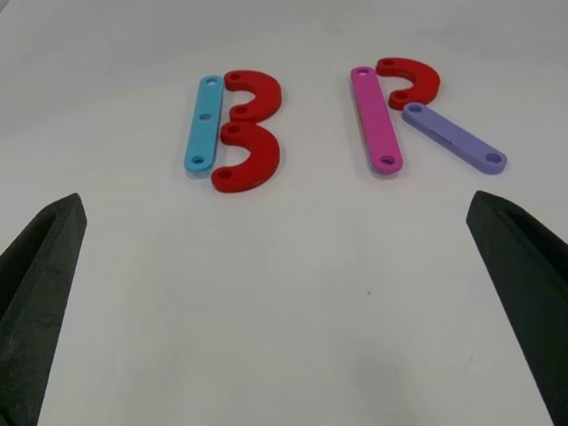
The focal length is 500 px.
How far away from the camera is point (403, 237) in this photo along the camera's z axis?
288 mm

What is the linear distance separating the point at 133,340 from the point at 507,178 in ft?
0.794

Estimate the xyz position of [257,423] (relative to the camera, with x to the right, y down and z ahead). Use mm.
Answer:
(-12, 94, 218)

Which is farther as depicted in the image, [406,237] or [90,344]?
[406,237]

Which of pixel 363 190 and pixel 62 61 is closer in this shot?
pixel 363 190

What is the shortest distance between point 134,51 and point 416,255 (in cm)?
33.5

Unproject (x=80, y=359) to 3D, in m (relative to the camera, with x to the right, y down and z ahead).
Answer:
(-0.104, 0.075, 0.242)

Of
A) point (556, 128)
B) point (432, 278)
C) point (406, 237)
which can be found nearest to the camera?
point (432, 278)

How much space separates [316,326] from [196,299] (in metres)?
0.066

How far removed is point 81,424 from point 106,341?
4.4 centimetres

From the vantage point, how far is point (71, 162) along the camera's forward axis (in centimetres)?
35.4

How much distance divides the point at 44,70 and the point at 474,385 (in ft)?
1.447

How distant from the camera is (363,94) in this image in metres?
0.374

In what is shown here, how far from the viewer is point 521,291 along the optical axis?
105 mm

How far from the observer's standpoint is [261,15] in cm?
49.6

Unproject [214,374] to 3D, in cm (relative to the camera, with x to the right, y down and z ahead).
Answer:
(-3.4, 7.8, 23.5)

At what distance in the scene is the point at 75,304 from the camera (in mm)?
266

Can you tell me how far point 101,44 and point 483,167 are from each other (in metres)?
0.374

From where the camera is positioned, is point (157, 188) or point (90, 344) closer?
point (90, 344)

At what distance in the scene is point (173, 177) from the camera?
1.101 ft

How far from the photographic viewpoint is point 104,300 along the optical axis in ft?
0.876

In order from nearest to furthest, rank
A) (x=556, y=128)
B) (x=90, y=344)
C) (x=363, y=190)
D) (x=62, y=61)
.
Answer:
(x=90, y=344) < (x=363, y=190) < (x=556, y=128) < (x=62, y=61)

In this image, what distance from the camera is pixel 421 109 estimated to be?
0.364m
